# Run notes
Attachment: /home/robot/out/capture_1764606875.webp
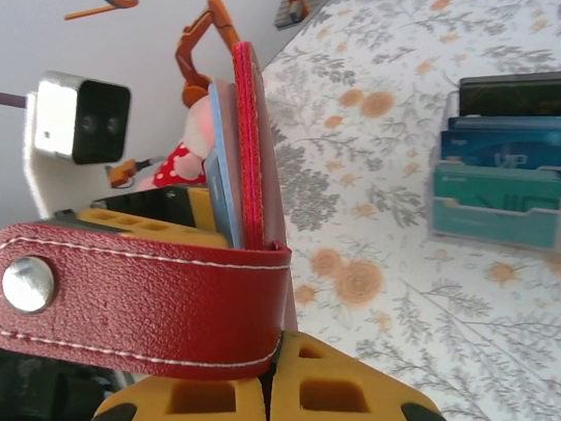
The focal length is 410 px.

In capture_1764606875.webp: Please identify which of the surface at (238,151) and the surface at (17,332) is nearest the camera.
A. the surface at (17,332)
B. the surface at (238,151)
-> A
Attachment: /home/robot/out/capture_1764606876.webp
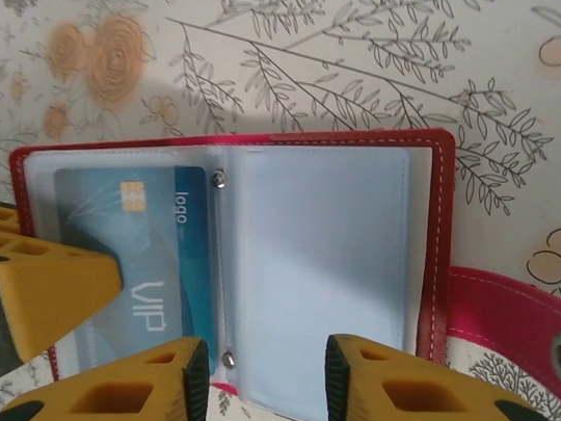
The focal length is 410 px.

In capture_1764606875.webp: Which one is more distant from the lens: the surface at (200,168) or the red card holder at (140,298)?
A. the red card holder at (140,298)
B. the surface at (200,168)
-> B
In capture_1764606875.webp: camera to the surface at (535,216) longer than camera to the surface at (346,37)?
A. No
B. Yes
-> A
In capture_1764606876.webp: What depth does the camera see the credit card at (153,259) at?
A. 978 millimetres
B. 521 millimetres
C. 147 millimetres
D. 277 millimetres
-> C
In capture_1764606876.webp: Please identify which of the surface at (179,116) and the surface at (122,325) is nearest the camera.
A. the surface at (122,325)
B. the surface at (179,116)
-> A
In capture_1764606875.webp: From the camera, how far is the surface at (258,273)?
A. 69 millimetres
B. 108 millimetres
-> A
